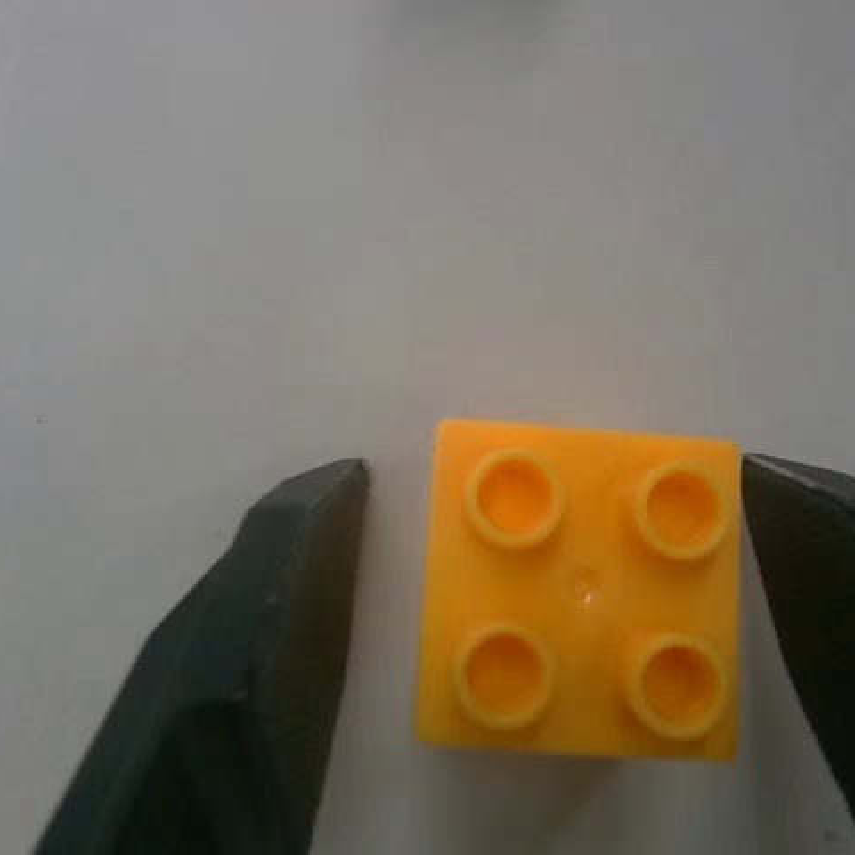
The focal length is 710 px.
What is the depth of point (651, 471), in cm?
8.2
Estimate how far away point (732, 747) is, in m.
0.076
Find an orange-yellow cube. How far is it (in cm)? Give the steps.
Position in the image: (579, 622)
Opposite edges: (575, 752), (595, 431)
Size in the image = √((595 − 575)² + (752 − 431)²) = 322 px
Physical size ≈ 3.6 cm
Distance from the camera = focal length × physical size / size in the image = 710 × 3.6 / 322 = 7.9 cm
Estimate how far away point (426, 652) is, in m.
0.079
